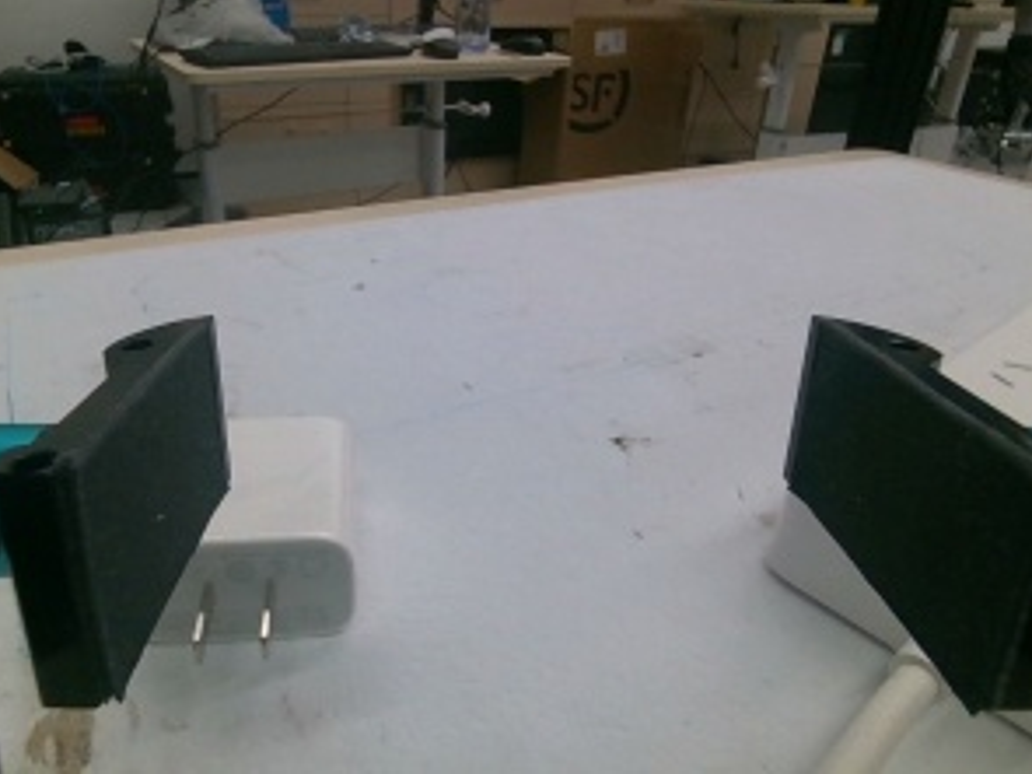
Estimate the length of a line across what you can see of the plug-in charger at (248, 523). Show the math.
Physical size ≈ 5.2 cm
Endpoints: (244, 423), (254, 640)
Size in the image = √((254 - 244)² + (640 - 423)²) = 217 px
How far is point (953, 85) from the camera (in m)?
2.456
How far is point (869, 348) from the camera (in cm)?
9.3
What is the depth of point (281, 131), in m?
2.246
